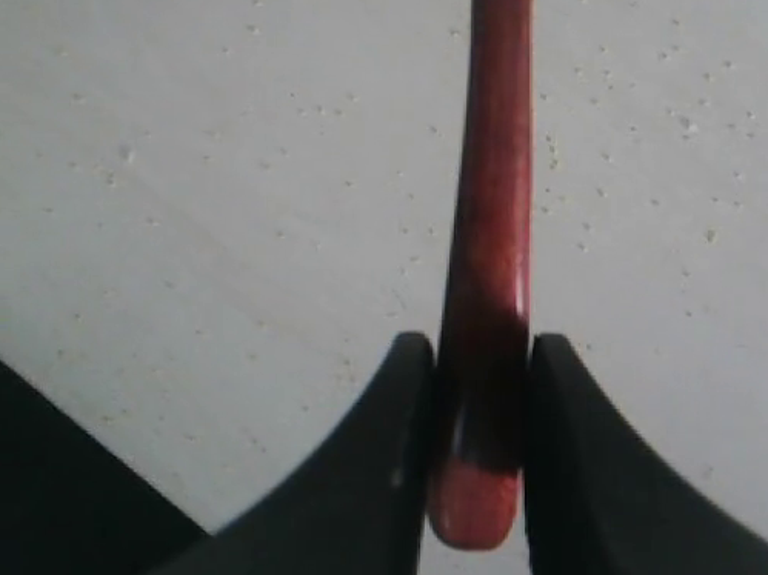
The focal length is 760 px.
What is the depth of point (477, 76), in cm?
10.8
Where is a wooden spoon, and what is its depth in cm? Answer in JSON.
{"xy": [473, 503], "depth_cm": 10.3}
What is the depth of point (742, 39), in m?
0.278
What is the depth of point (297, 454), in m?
0.290
